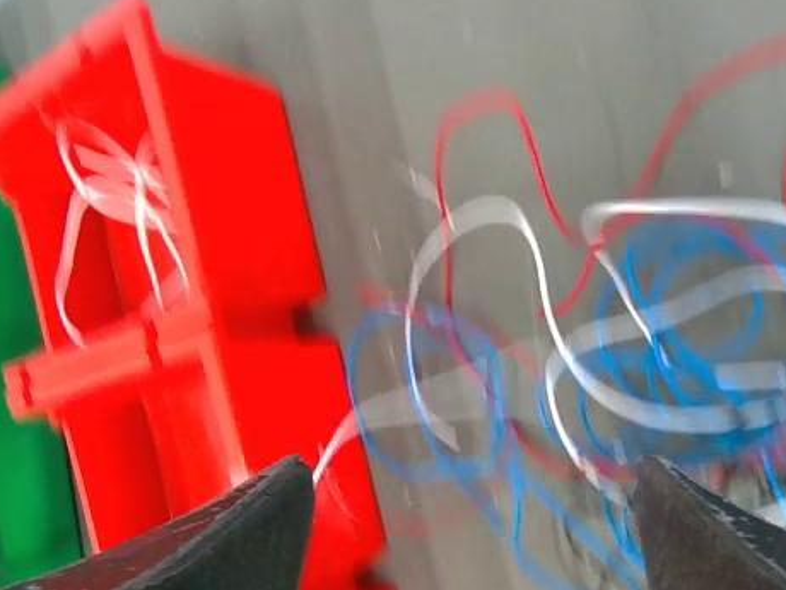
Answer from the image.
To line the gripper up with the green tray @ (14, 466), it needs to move 269 millimeters to the left.
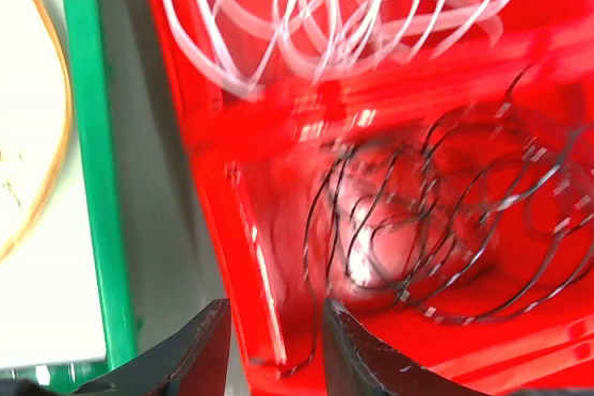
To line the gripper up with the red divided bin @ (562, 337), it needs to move 128 millimeters to the right.
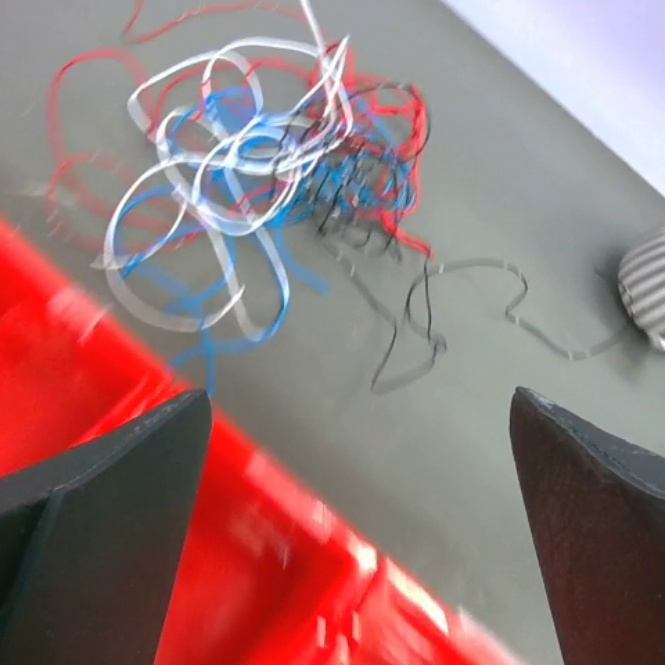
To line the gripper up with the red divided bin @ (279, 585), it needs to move 40 millimeters to the left.
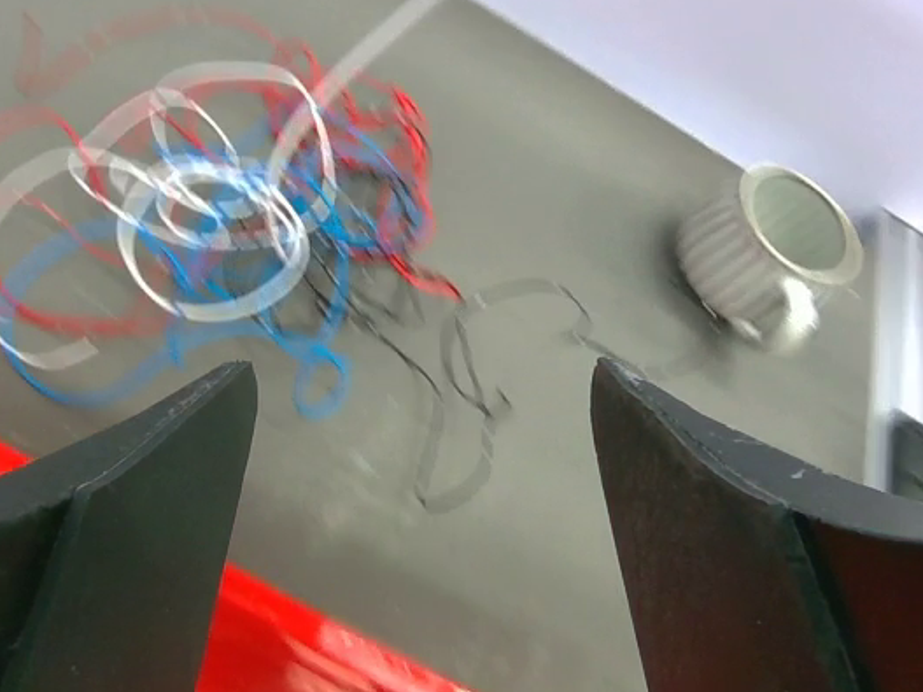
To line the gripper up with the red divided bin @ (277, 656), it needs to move 50 millimeters to the left.
